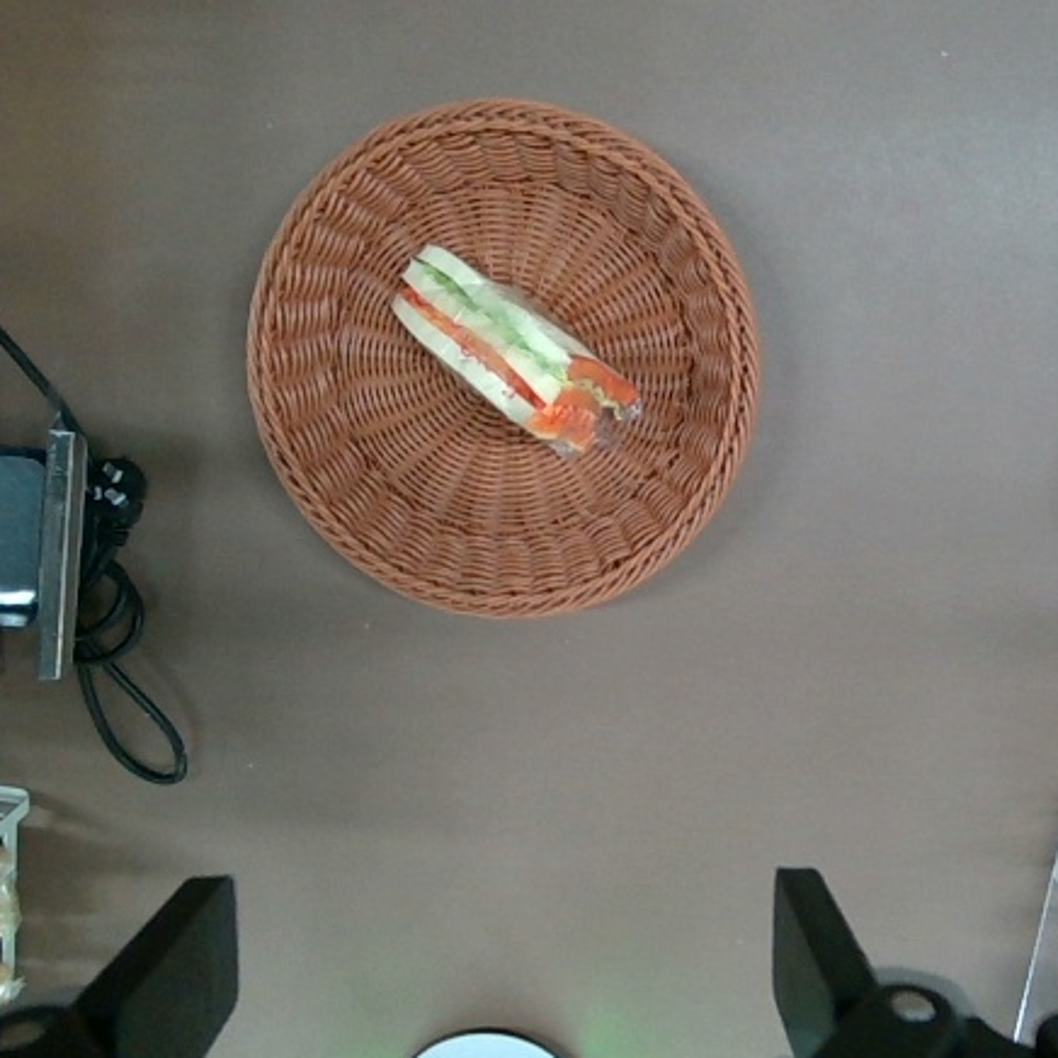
**Question:** how wide would u say the reddish-brown wicker basket is
Answer in mm. Roughly is fine. Spell it out.
**Answer:** Two hundred ninety millimetres

